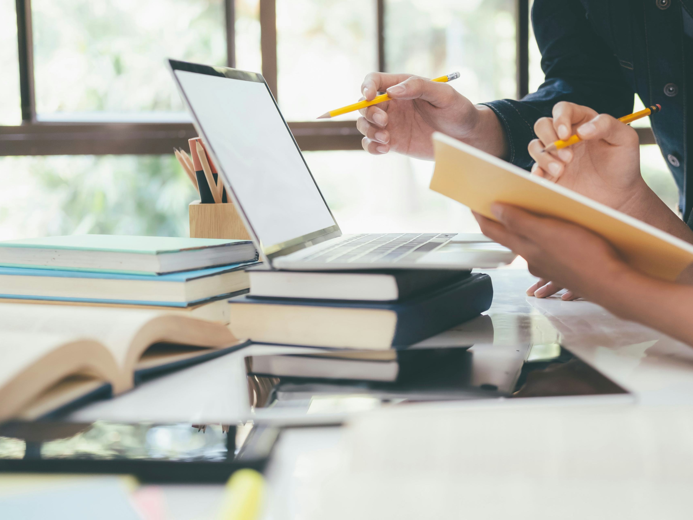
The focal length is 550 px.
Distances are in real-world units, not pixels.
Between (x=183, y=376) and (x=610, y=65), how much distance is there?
3.23ft

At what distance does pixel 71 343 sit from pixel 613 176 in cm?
68

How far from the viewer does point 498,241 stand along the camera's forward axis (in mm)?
468

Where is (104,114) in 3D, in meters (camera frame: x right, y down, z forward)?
(-1.17, -0.70, 2.69)

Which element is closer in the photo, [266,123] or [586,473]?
[586,473]

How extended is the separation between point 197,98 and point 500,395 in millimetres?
367

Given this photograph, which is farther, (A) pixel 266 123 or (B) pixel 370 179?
(B) pixel 370 179

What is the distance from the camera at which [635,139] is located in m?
0.68

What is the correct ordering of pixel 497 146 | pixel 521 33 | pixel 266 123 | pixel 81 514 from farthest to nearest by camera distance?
pixel 521 33 > pixel 497 146 > pixel 266 123 > pixel 81 514

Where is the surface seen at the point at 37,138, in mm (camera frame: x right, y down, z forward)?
(-1363, -535, 2461)

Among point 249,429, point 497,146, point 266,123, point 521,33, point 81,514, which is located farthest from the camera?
point 521,33

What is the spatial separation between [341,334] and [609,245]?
23 cm

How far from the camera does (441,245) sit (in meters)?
0.58

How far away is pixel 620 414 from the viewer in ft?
1.04

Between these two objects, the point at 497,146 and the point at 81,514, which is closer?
the point at 81,514

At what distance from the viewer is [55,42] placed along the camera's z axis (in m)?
2.62

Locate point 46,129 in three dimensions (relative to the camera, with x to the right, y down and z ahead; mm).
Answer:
(-1349, -589, 2509)

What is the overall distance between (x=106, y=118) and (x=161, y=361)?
255 centimetres

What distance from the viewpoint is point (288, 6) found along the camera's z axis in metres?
2.71

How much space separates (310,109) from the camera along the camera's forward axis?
2778mm

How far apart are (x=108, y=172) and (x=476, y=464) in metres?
2.88

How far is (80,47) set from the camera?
2.68m

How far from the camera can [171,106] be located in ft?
8.97
